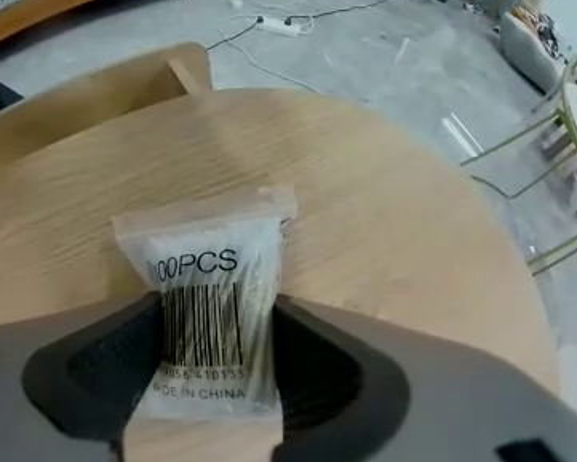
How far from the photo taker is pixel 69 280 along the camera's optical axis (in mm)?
99

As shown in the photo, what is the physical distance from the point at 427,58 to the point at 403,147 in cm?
149.5

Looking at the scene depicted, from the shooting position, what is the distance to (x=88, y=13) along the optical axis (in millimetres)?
743

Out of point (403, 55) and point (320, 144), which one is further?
point (403, 55)

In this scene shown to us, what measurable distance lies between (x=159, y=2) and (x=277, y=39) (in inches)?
32.74

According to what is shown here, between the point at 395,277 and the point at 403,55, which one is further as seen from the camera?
the point at 403,55

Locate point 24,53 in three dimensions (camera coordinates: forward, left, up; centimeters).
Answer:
(56.5, 140.3, 93.2)

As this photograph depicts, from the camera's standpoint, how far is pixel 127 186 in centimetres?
12.1

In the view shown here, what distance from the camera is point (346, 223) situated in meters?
0.15

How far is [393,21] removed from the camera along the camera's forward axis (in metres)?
1.25

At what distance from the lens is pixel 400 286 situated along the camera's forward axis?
0.14 m

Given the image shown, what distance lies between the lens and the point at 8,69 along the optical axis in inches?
20.41

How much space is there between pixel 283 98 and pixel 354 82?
927mm

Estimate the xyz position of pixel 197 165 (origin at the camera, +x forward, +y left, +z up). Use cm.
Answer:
(13.6, 5.5, 3.9)

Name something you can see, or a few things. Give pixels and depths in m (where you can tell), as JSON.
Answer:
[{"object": "wooden ledge", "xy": [80, 103], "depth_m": 0.207}, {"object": "small clear plastic bag", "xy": [206, 304]}, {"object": "round wooden table", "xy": [393, 224], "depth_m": 0.156}]

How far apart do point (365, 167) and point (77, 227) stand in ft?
0.62

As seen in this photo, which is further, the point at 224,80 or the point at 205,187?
the point at 224,80

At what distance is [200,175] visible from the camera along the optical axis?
5.32 inches
